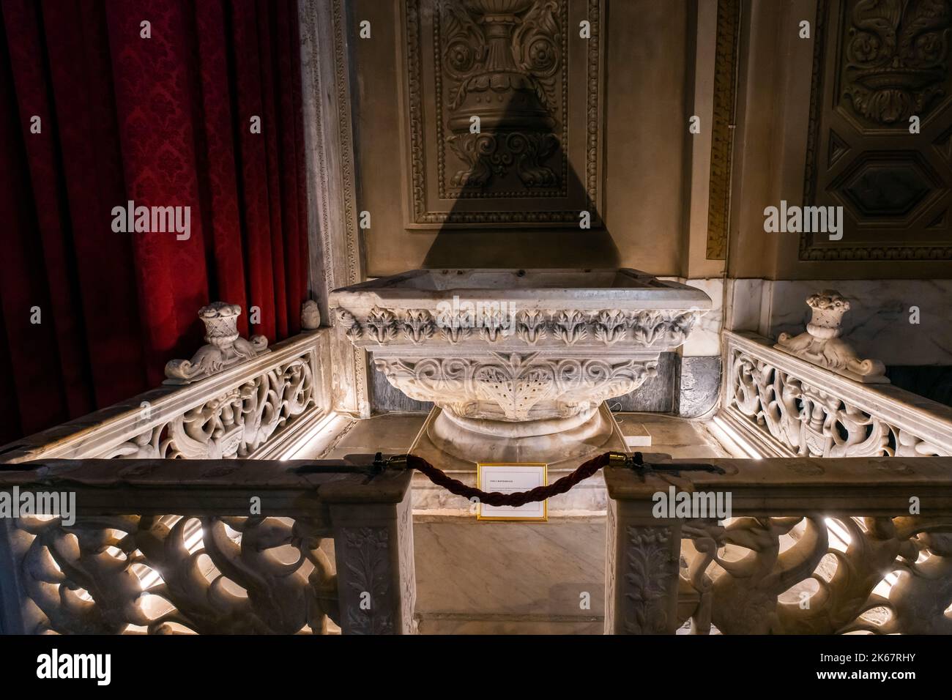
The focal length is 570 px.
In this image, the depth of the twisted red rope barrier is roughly 146 cm.
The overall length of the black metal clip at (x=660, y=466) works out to 29 cm.
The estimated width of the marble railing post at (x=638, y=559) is 17 cm.
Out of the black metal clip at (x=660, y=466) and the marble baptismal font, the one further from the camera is the marble baptismal font.
